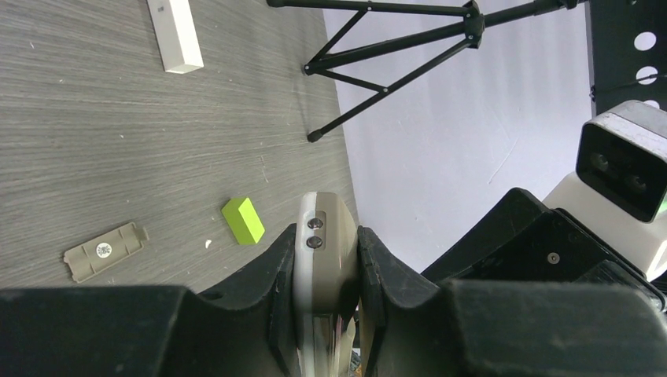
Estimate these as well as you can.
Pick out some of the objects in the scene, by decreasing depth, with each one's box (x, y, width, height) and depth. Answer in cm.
- black tripod: [267, 0, 321, 142]; 49.4 cm
- green block: [221, 197, 44, 48]; 36.9 cm
- white rectangular block: [147, 0, 57, 74]; 31.6 cm
- gray plastic part: [64, 222, 85, 61]; 23.6 cm

